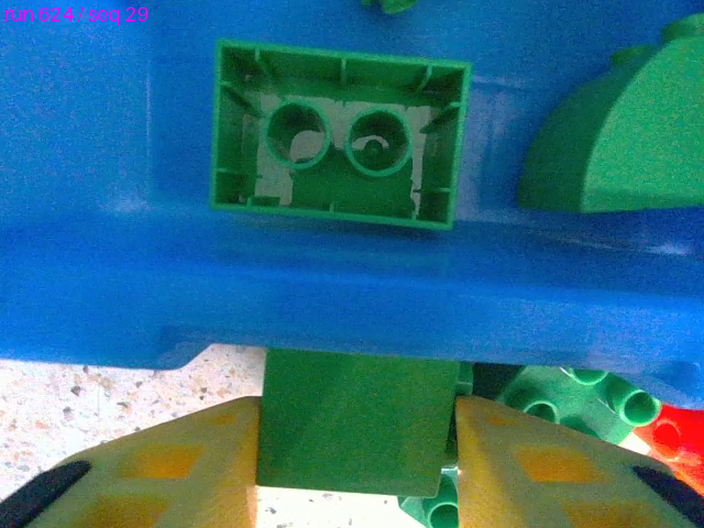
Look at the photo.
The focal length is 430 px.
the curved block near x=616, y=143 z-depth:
8 centimetres
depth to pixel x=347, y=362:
8 centimetres
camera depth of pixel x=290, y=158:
10 centimetres
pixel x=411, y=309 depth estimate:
6 centimetres
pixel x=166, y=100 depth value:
10 centimetres
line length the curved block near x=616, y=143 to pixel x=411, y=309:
5 centimetres
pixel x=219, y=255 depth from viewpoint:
6 centimetres
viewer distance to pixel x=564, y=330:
6 centimetres
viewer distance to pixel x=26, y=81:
7 centimetres
